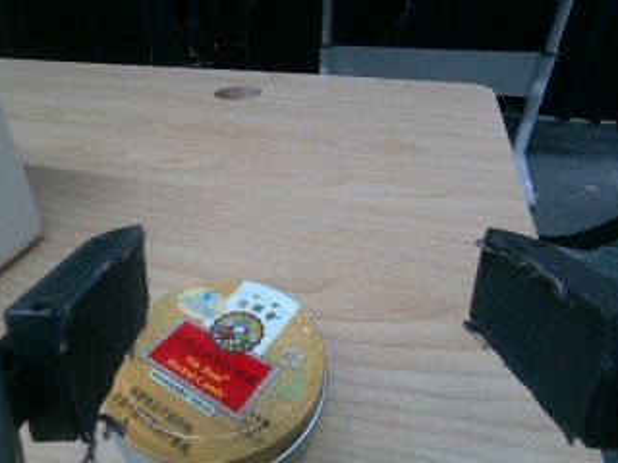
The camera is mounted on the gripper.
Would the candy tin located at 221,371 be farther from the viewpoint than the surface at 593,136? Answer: No.
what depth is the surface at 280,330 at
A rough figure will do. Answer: Relative to the camera, the surface at 280,330 sits at a depth of 14 centimetres.
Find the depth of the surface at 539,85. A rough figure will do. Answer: Looking through the camera, the surface at 539,85 is about 131 centimetres away.
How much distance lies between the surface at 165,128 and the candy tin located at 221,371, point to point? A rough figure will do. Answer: The vector from the surface at 165,128 to the candy tin located at 221,371 has a length of 28 centimetres.
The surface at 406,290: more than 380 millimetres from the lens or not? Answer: No.
